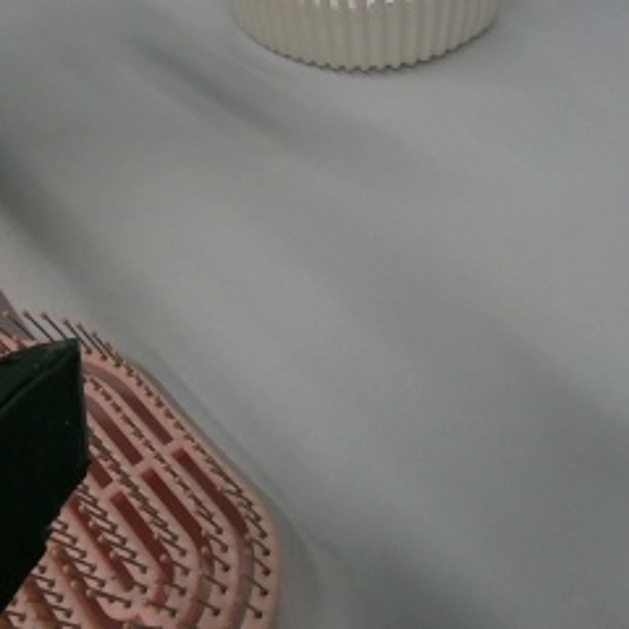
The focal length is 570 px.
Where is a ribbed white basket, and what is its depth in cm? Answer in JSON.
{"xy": [336, 32], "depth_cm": 24.5}
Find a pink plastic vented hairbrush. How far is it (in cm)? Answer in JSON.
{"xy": [161, 556], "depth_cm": 13.6}
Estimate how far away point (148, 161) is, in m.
0.244
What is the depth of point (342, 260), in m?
0.200
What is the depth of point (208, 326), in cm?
19.0
